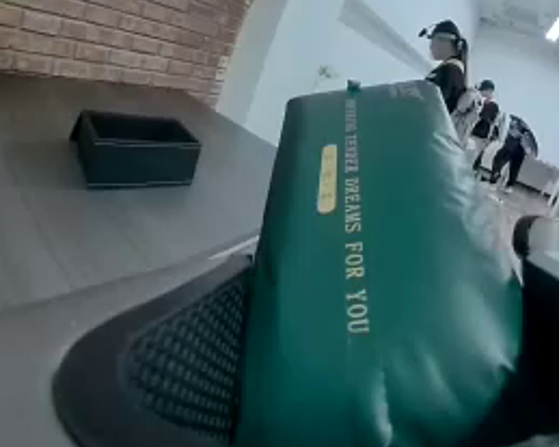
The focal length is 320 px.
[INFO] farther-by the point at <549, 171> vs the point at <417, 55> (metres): 1.52
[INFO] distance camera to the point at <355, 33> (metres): 1.90
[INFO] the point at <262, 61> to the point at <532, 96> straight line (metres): 4.94
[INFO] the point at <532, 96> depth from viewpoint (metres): 3.83
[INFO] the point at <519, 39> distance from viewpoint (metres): 3.62
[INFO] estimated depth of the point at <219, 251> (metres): 0.54
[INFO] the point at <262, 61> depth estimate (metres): 1.24
